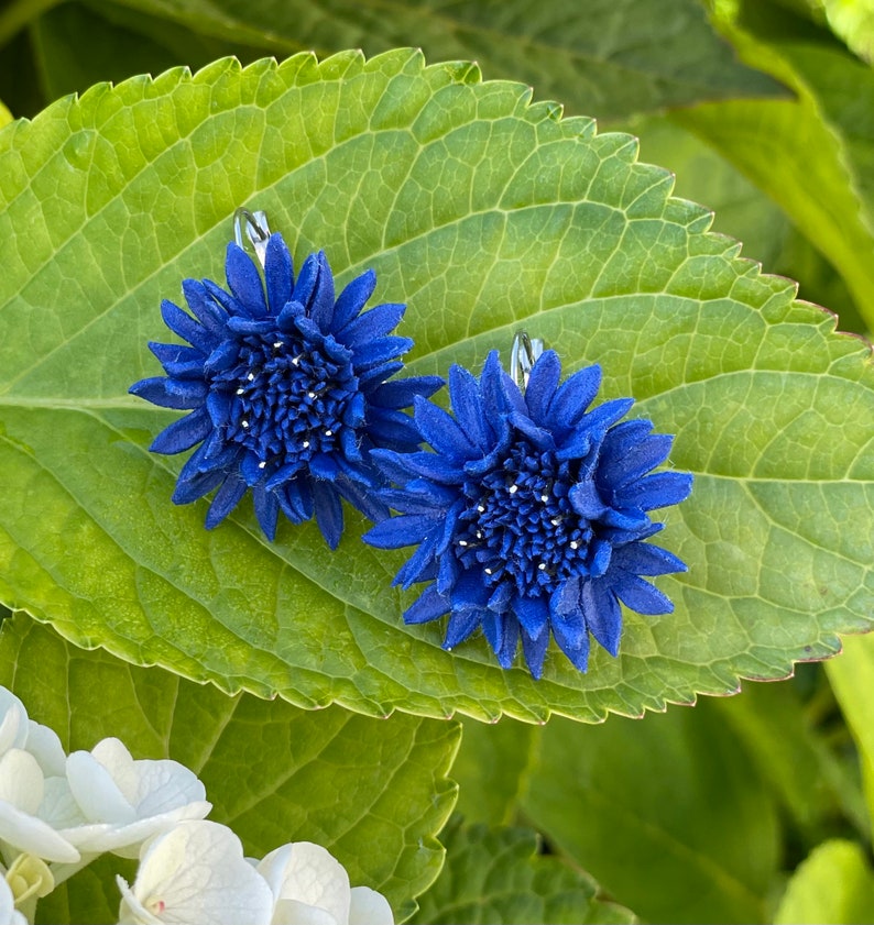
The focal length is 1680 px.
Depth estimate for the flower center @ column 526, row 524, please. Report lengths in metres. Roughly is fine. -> It's roughly 0.14 m from the lens.
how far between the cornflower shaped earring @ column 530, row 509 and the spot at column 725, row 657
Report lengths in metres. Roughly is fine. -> ~0.02 m
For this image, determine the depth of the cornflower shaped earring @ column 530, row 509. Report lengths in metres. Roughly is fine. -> I'd estimate 0.14 m.
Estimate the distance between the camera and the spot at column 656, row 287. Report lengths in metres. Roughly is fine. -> I'd say 0.15 m.
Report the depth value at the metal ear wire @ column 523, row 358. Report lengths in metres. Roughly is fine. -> I'd say 0.15 m.
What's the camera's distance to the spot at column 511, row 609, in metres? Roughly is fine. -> The camera is 0.15 m from the spot at column 511, row 609.
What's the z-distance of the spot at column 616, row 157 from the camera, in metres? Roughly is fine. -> Somewhere near 0.15 m.
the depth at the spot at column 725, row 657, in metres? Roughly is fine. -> Somewhere near 0.15 m.
